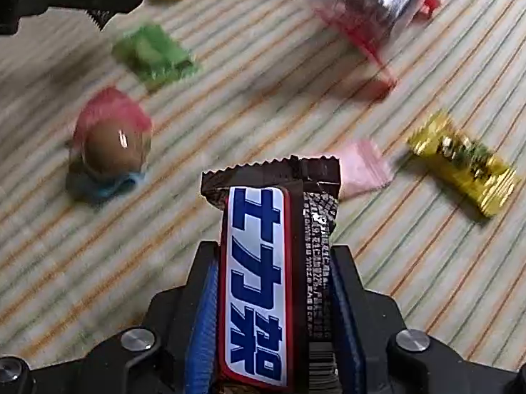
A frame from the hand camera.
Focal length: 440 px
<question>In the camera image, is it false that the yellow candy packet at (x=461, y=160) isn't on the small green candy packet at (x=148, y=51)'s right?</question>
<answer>yes</answer>
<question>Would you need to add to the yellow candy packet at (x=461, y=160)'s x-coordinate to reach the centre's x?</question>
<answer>no</answer>
